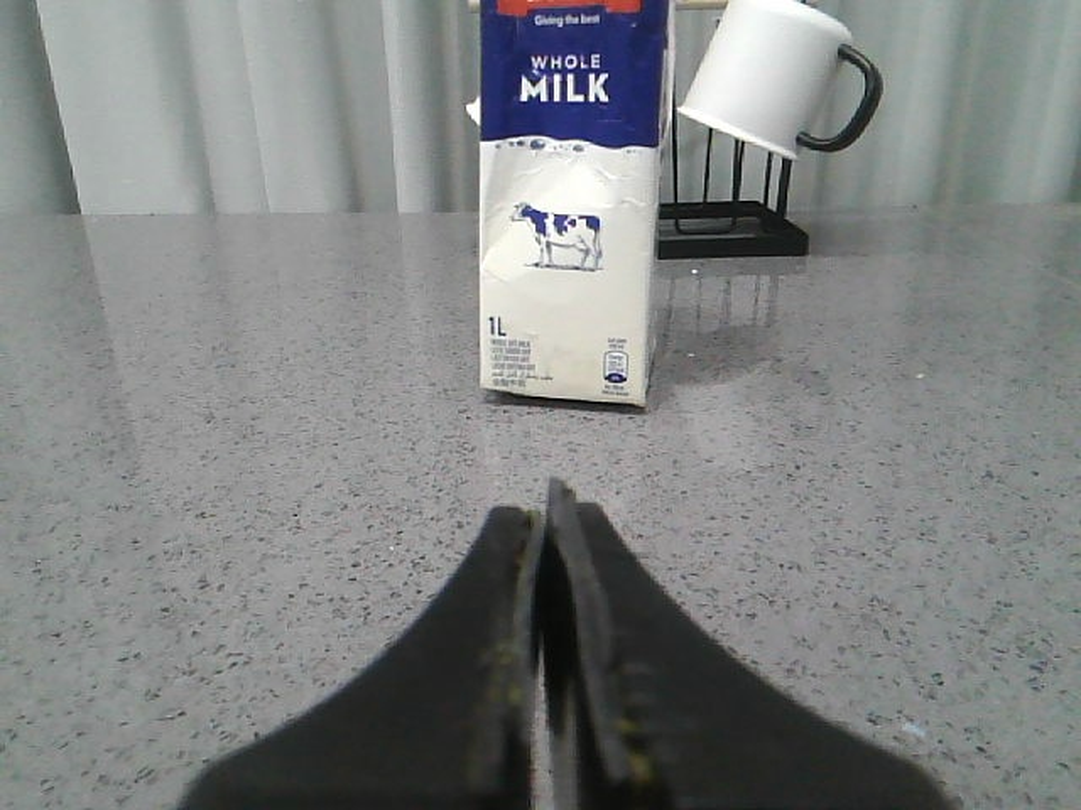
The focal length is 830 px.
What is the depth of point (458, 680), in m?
0.071
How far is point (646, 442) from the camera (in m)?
0.337
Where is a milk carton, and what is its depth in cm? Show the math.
Pixel: (571, 71)
Endpoints: (479, 200), (655, 202)
Size in pixels = √((655 - 479)² + (202 - 200)²) = 176 px
True size ≈ 7.2 cm
Depth = focal length × true size / size in pixels = 830 × 7.2 / 176 = 34.0 cm
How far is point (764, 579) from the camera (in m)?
0.253
